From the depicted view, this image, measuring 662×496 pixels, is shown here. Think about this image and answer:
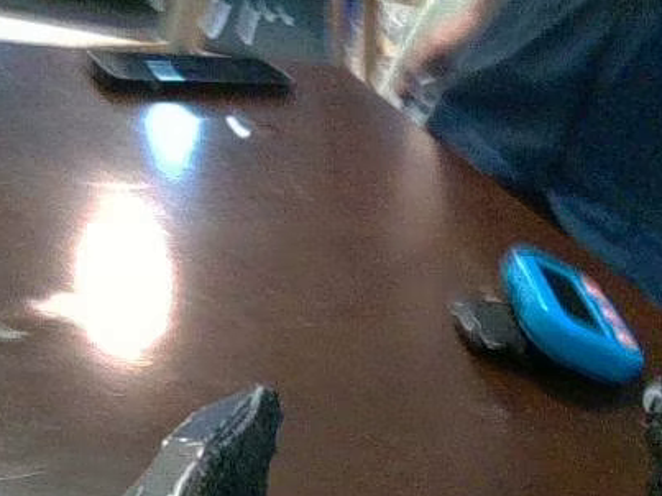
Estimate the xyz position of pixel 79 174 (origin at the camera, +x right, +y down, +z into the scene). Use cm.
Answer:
(-14.5, -4.2, 39.4)

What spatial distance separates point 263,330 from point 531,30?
38.4 cm

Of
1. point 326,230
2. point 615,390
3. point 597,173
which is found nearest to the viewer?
point 615,390

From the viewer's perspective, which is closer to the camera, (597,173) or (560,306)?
(560,306)

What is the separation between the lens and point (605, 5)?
1.662ft

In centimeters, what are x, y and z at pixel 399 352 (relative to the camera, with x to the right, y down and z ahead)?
(3.1, 4.7, 29.5)

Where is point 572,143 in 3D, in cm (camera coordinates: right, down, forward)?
(19.5, -8.4, 53.6)

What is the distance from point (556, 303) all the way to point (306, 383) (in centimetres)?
12.6

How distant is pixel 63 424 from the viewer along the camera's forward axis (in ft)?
0.721

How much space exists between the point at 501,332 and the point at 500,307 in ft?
0.062

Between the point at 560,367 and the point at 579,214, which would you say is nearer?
the point at 560,367

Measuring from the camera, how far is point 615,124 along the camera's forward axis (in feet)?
1.685

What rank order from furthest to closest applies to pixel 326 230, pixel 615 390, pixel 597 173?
1. pixel 597 173
2. pixel 326 230
3. pixel 615 390

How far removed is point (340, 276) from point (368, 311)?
0.033 m

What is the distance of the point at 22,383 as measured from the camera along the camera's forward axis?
23.3 centimetres

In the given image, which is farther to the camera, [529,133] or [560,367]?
[529,133]

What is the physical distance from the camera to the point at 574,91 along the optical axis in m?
0.530

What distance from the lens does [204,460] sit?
8.2cm

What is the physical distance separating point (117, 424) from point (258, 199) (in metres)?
0.215

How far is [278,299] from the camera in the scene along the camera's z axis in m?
0.319

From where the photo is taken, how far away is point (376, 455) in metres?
0.236

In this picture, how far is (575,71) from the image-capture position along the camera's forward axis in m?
0.527

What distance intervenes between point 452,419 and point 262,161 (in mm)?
265
